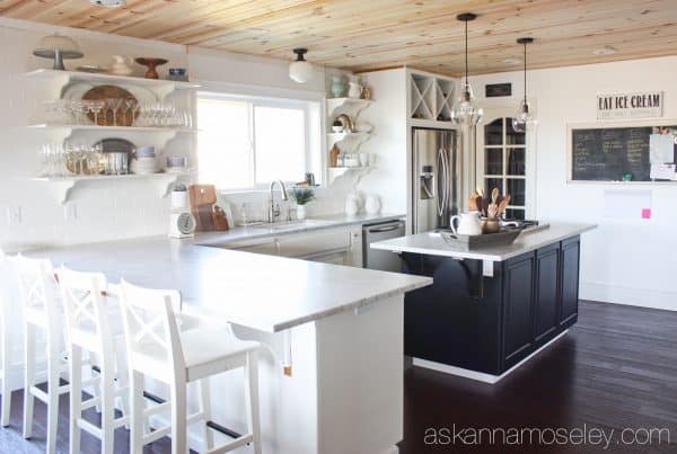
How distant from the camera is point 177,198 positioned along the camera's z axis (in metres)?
4.59

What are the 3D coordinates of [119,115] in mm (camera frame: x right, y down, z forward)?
(-1458, -742, 4227)

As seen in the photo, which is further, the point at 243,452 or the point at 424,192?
the point at 424,192

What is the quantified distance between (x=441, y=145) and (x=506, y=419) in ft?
11.5

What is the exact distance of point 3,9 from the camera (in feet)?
11.9

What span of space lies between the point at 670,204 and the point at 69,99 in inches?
195

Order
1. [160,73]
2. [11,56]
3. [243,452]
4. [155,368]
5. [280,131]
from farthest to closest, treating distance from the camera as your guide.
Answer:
[280,131] > [160,73] > [11,56] > [243,452] > [155,368]

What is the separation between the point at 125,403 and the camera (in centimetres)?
337

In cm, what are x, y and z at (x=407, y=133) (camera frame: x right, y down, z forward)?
(65, -88, 600)

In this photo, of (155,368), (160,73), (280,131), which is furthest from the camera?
(280,131)

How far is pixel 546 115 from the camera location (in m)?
6.21

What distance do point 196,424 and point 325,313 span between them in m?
1.17

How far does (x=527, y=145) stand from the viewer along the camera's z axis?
6348 mm

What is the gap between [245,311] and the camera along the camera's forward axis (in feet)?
7.54

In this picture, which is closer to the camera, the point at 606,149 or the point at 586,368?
the point at 586,368

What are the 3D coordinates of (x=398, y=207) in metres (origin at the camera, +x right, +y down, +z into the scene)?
(0.58, -0.18, 6.12)

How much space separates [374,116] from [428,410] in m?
3.43

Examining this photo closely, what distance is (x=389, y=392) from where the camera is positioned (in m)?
2.85

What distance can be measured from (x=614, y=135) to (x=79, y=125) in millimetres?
4575

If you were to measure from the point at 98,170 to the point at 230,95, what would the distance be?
1405 millimetres

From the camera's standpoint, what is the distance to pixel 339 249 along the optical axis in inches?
206

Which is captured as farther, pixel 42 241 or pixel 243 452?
pixel 42 241

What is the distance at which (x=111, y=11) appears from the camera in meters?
3.66
